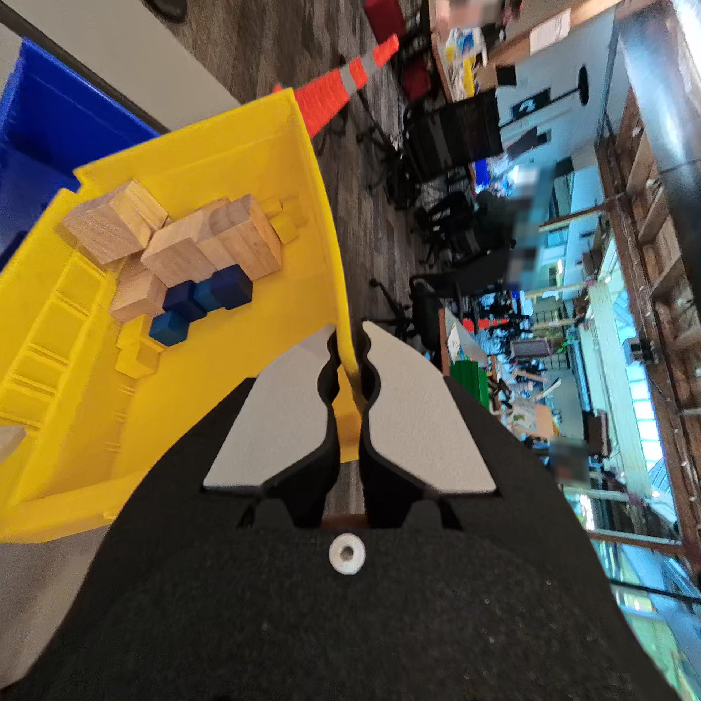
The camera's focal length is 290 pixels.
How far away does point 423,36 sit from the point where this was shot? Report lengths in metres. Digits only.

1.923

Camera-to-point 134,428 range? Report lengths in metres. Digits only.

0.213

What is the distance between the camera and point 439,434? Report lengths in metres. Digits only.

0.075

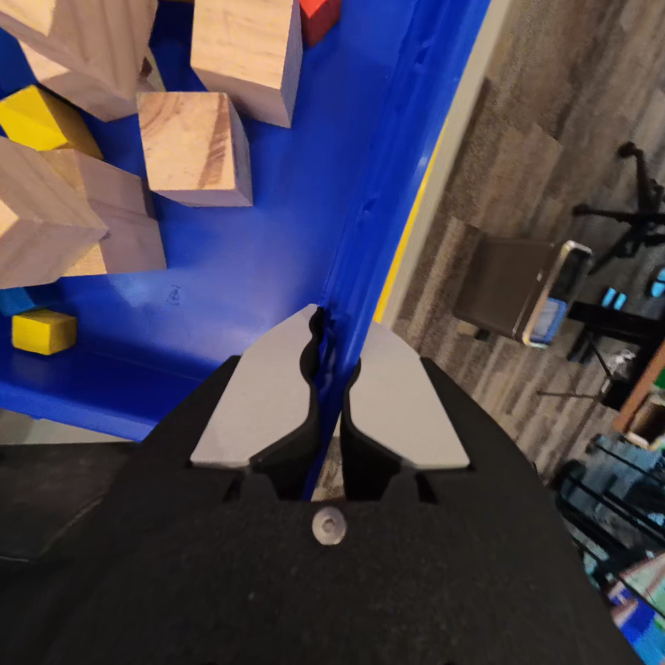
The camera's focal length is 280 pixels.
How far away does point 39,482 sit from the point where this was shot? Report lengths in metres. Digits only.

0.363

Camera-to-point 459,69 range? Report lengths in metres. Digits only.

0.079

What is the distance between the camera and point 577,449? Report lengths in metres. Digits only.

2.712

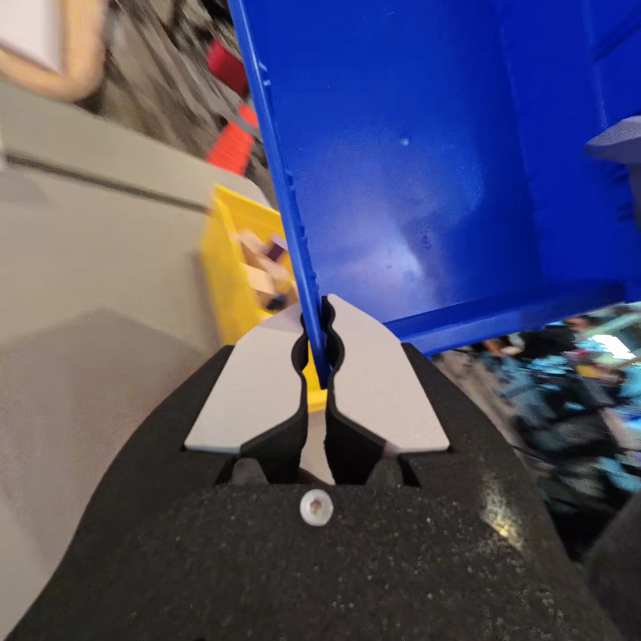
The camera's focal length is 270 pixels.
How far away does point 196,153 sit from the point where this was shot? Report lengths in metres. Digits only.

1.945

Camera-to-point 556,212 range? Report lengths in metres. Digits only.

0.194

What is the distance between the camera and point 447,175? Report lengths in metres. Digits only.

0.197

